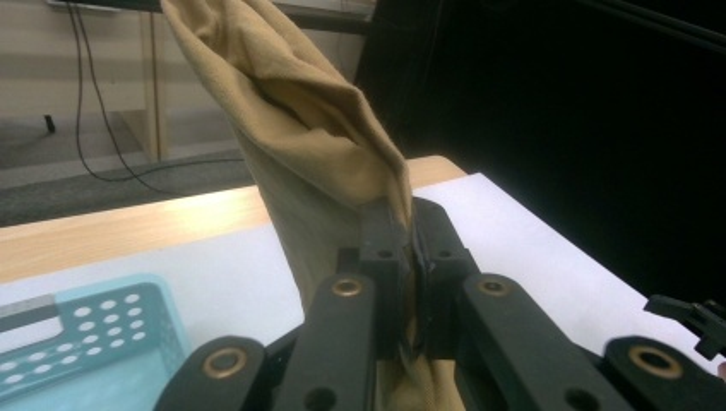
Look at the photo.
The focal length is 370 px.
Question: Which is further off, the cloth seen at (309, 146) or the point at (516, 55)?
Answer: the point at (516, 55)

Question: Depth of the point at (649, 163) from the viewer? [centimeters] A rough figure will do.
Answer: Looks like 93 centimeters.

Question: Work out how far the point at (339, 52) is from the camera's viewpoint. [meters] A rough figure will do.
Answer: Maybe 1.69 meters.

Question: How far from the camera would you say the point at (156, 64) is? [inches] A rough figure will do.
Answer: Depth: 51 inches.

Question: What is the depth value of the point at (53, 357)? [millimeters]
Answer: 265 millimeters from the camera.

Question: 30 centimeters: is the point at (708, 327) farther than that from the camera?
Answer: yes

